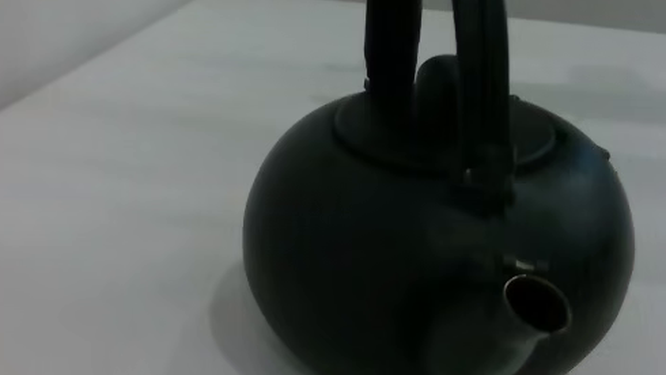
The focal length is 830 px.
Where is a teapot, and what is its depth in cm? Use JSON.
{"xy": [442, 264], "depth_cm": 23.4}
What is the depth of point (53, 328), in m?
0.334
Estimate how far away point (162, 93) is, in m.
0.549
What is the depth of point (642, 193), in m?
0.423
